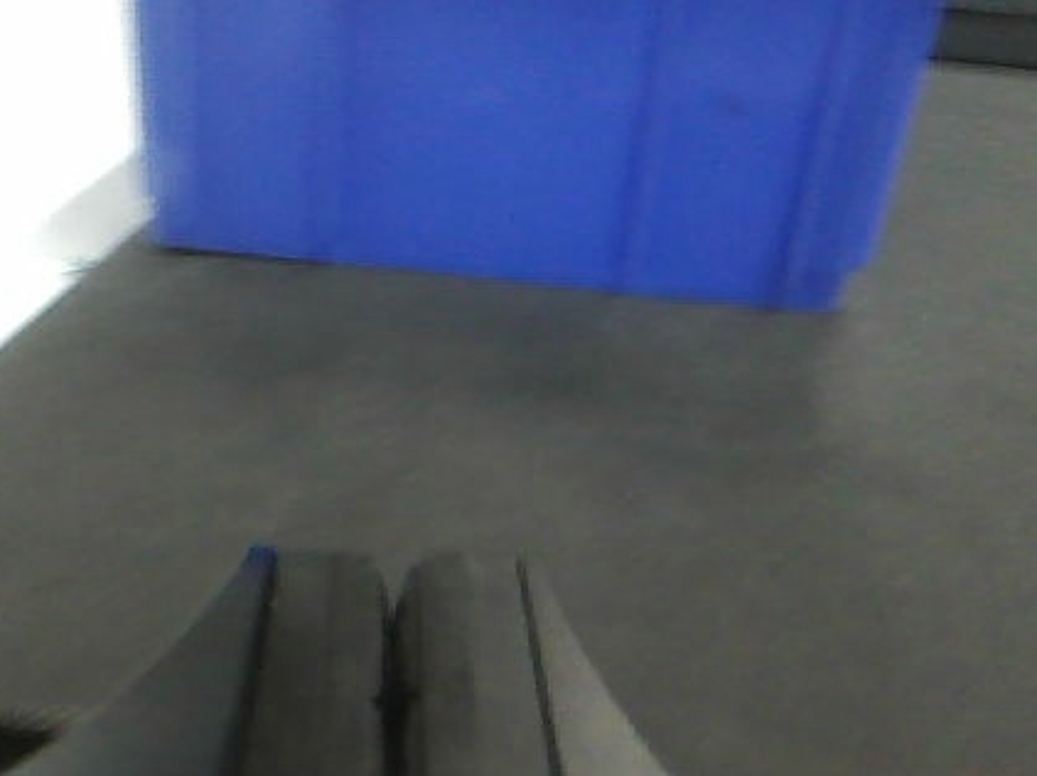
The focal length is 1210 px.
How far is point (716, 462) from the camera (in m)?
0.414
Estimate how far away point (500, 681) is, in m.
0.098
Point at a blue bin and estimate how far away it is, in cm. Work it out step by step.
Position in the image: (573, 62)
Opposite edges: (141, 74), (917, 74)
Span in the image = 917 − 141 = 776 px
Real span ≈ 31.5 cm
Depth = focal length × real span / span in the image = 1210 × 31.5 / 776 = 49.1 cm
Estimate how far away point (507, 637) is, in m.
0.105
